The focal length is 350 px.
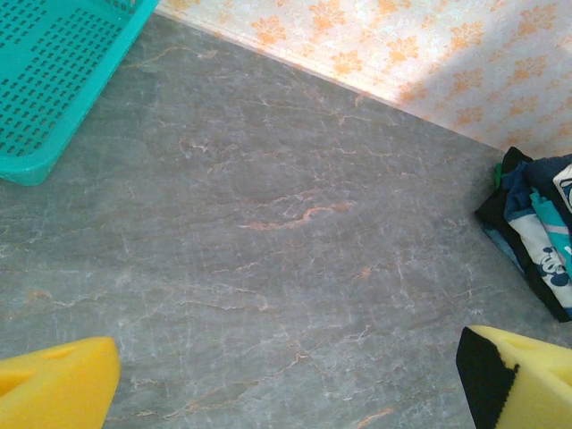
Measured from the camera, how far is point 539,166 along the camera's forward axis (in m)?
0.559

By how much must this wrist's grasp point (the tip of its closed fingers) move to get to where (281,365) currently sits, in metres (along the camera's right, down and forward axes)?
(-0.002, 0.132, 0.294)

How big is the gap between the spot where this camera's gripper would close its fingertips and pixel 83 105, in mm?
307

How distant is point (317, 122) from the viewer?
1.856 feet

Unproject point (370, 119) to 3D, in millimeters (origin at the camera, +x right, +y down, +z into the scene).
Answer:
(158, -171, 624)

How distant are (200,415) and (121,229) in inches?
8.11

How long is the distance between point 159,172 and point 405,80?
0.462m

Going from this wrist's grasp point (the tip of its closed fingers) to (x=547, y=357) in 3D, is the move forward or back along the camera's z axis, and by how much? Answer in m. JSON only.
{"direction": "back", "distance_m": 0.022}

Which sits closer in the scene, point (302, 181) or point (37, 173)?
point (37, 173)

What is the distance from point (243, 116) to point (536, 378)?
488mm

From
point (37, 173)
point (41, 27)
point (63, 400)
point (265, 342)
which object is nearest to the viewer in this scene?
point (63, 400)

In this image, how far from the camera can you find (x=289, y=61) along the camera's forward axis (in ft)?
1.959

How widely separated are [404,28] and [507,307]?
476 millimetres

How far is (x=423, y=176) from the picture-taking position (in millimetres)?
617

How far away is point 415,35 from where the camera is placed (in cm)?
55.0

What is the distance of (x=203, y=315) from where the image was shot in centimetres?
37.6

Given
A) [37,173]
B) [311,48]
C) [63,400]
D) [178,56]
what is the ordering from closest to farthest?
1. [63,400]
2. [37,173]
3. [178,56]
4. [311,48]

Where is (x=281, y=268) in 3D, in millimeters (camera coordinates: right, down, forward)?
(0, 66, 436)

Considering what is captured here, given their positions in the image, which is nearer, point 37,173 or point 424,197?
point 37,173

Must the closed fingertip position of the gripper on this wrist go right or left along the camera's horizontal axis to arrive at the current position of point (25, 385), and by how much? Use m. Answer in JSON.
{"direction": "left", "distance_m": 0.050}

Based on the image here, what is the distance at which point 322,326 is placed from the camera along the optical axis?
0.425 metres

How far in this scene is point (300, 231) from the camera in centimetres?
47.0

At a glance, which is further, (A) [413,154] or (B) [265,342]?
(A) [413,154]

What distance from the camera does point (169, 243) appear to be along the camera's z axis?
0.393m

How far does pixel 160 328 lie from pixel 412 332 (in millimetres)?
326

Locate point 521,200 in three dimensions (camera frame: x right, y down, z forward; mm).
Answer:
(399, -24, 579)

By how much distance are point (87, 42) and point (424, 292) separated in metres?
0.573
